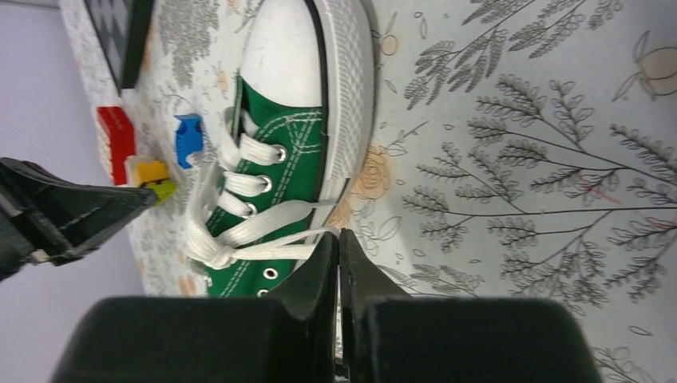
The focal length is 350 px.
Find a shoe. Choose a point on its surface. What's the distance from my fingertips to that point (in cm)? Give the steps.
Where the fingertips would meet: at (339, 237), depth ~ 14.9 cm
Shoe: at (267, 193), depth ~ 18.5 cm
Forward = object depth - fingertip depth = 18.5 - 14.9 = 3.6 cm
Right of the fingertips ~ -3.9 cm
Down from the fingertips ~ -1.9 cm
Distance = sqrt(forward**2 + right**2 + down**2) = sqrt(3.6**2 + (-3.9)**2 + (-1.9)**2) = 5.6 cm
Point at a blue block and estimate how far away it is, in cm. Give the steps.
Location: (189, 141)
Edges: (175, 142), (202, 140)
Span in the image = sqrt((202 - 175)**2 + (142 - 140)**2) = 27 px
Physical span ~ 2.4 cm
Distance from the camera = focal length * physical span / span in the image = 350 * 2.4 / 27 = 31.1 cm
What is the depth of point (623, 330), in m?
0.119
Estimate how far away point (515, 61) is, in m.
0.125
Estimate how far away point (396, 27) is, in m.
0.157
